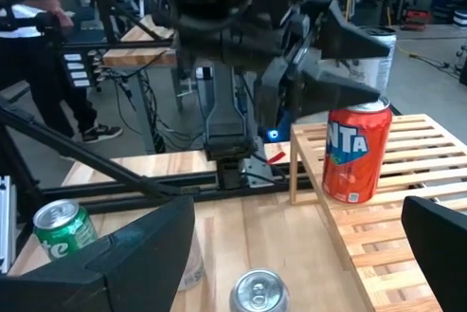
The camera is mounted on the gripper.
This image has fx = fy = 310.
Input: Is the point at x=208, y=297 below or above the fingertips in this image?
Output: below
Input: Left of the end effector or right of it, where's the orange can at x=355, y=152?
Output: right
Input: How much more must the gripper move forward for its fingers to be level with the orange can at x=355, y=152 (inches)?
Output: roughly 8.3 in
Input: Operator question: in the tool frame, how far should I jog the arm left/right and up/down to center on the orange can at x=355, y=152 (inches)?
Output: right by 2.7 in, down by 2.0 in
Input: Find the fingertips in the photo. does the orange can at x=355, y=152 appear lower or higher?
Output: higher
